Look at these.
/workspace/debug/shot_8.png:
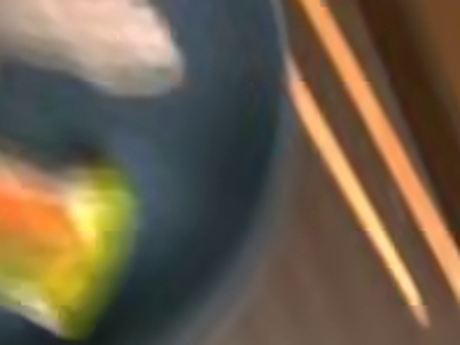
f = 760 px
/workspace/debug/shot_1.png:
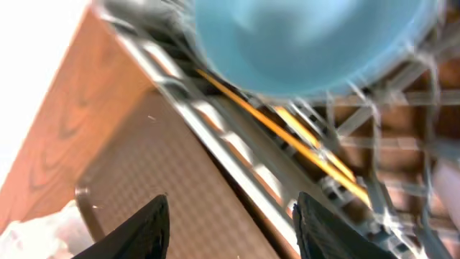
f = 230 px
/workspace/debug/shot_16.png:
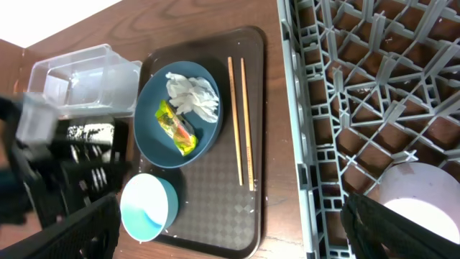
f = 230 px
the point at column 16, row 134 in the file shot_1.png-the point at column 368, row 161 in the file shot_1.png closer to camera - The point at column 368, row 161 in the file shot_1.png.
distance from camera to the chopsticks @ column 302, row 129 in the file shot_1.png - 230 millimetres.
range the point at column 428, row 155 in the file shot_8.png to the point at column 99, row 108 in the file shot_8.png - 120 millimetres.
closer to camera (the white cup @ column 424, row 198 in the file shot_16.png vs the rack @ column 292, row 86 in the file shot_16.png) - The white cup.
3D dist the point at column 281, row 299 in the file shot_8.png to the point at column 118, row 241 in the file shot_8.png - 63 millimetres.
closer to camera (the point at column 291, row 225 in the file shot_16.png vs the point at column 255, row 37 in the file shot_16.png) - The point at column 291, row 225 in the file shot_16.png.
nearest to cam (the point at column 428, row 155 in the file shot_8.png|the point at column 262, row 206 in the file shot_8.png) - The point at column 262, row 206 in the file shot_8.png.
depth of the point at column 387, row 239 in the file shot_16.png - 71 millimetres.
